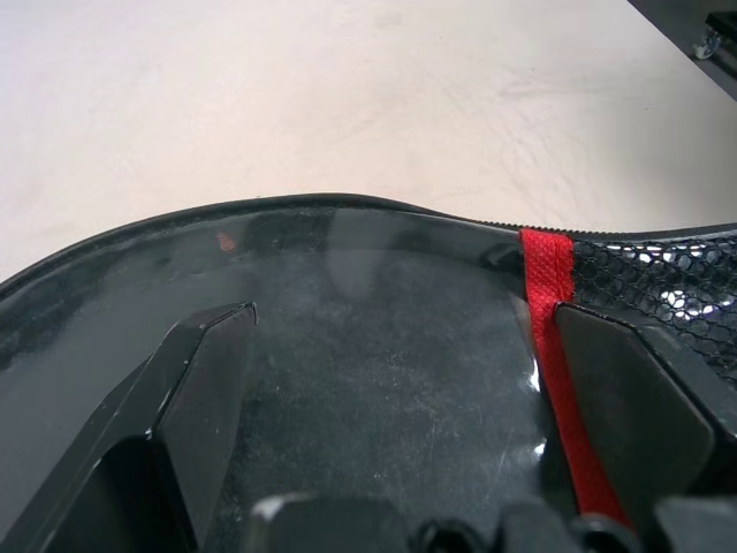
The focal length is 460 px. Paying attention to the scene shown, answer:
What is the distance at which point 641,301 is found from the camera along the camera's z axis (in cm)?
10.3

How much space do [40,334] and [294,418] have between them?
0.238 ft

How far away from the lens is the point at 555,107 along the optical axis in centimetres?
20.0

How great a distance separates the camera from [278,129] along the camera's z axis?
0.659ft

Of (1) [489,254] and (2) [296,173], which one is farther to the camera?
(2) [296,173]

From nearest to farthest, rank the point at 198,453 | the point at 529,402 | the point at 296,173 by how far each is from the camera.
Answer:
the point at 198,453
the point at 529,402
the point at 296,173

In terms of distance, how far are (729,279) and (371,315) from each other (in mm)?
83

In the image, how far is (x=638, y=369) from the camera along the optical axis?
2.88 inches

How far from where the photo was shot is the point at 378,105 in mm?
209

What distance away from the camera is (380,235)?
0.407ft

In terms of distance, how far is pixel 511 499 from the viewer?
8.9 cm

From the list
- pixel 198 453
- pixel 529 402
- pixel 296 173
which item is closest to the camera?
pixel 198 453

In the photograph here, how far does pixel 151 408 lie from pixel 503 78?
0.215 m

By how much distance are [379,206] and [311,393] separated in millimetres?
53

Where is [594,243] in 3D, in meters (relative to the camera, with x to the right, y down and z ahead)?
(0.054, -0.008, 0.107)

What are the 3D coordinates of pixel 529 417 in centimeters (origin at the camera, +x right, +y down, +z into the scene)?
(3.5, 3.0, 9.7)

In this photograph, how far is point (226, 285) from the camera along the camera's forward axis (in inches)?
4.94

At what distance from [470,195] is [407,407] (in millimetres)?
93

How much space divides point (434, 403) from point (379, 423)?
1.3 centimetres

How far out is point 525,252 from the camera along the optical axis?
0.357 feet

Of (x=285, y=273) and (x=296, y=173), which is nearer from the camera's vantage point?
(x=285, y=273)

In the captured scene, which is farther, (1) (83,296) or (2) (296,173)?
(2) (296,173)

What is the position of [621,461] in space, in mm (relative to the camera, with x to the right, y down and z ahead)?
(44, 32, 78)
